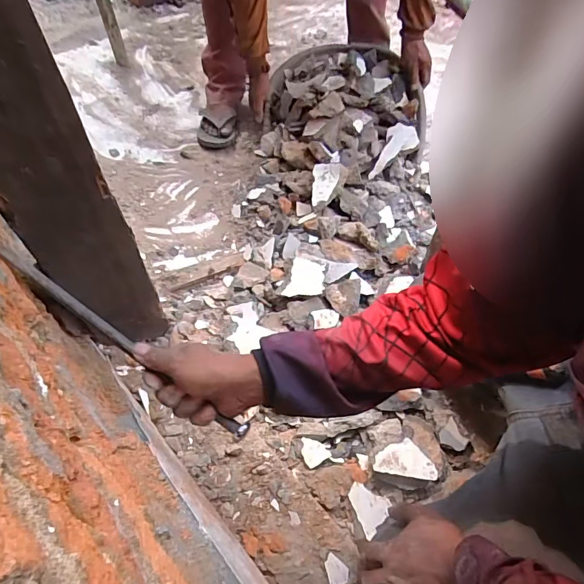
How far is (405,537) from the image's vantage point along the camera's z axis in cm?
43.6

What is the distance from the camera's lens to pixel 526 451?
477 millimetres

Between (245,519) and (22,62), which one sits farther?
(245,519)

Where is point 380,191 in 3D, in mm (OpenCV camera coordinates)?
(205, -220, 987)

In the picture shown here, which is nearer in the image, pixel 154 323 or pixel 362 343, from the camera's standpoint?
pixel 362 343

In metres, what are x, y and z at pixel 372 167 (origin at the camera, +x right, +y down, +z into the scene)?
(0.196, -0.289, 1.043)

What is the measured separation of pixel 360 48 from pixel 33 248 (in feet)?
3.183

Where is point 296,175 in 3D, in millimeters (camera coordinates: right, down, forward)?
(12, -257, 1000)

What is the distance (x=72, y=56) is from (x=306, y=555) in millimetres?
1539

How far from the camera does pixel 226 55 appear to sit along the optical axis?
44.83 inches

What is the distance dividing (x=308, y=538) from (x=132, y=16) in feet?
5.444

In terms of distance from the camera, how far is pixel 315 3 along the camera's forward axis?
5.426ft

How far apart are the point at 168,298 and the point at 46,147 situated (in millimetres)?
454

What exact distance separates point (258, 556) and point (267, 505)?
0.069 meters

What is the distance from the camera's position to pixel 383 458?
2.082ft

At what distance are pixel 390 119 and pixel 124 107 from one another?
74.0 cm

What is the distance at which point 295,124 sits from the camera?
1038 mm

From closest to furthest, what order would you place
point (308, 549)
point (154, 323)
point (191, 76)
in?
1. point (308, 549)
2. point (154, 323)
3. point (191, 76)

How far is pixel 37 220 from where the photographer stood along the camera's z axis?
1.547 ft

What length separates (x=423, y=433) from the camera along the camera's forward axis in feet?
2.220

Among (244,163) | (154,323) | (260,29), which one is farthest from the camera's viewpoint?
(244,163)

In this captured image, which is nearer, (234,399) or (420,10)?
(234,399)

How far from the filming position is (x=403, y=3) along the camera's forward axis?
1022mm
